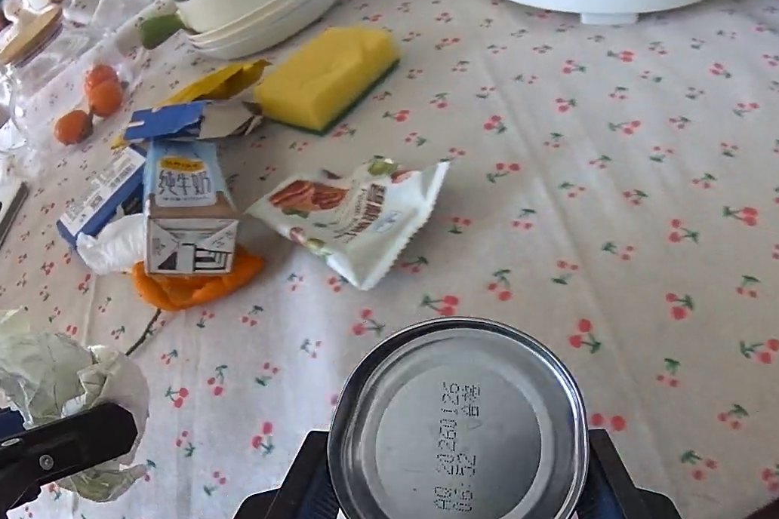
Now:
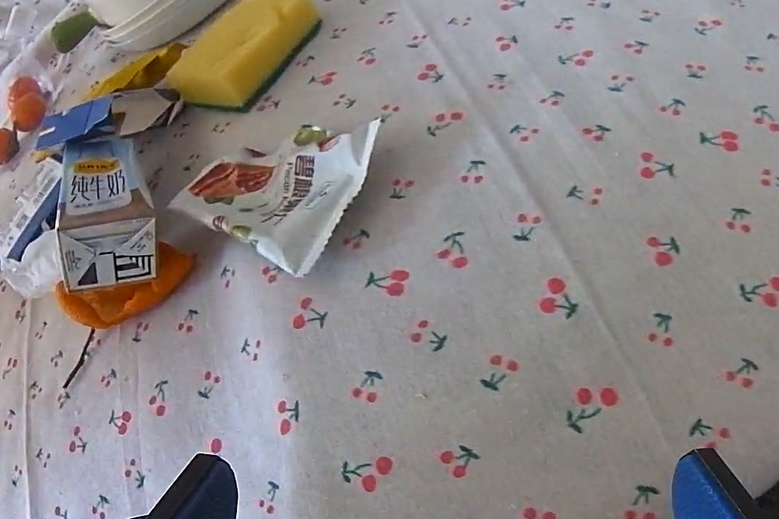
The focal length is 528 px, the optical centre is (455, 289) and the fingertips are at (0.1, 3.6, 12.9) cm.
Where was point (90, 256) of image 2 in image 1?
[174, 245]
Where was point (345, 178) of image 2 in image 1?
[411, 210]
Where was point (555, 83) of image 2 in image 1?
[604, 148]
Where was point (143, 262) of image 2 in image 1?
[220, 258]
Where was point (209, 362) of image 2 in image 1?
[269, 354]
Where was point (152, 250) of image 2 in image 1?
[231, 248]
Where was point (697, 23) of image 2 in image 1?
[737, 105]
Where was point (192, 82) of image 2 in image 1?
[277, 101]
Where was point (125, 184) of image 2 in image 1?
[210, 185]
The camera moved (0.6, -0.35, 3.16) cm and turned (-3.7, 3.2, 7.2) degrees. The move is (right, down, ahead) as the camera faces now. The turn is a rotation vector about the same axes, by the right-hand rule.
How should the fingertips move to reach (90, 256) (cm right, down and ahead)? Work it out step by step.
Match in image 1: (174, 245)
Lens distortion: too large to triangulate
Depth ≈ 19.4 cm
Right of the camera ≈ -16.2 cm
Down from the camera ≈ -1.5 cm
From the fingertips = (right, down, depth) - fingertips = (-16.2, -1.5, 19.4) - (0.1, 3.6, 12.9) = (-16.3, -5.1, 6.5) cm
Between the fingers? no
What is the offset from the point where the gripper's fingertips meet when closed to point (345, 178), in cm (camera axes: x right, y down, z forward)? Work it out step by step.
Match in image 1: (411, 210)
Lens distortion: too large to triangulate
Depth ≈ 22.2 cm
Right of the camera ≈ -4.8 cm
Down from the camera ≈ -4.8 cm
From the fingertips = (right, down, depth) - fingertips = (-4.8, -4.8, 22.2) - (0.1, 3.6, 12.9) = (-4.9, -8.4, 9.3) cm
Between the fingers? no
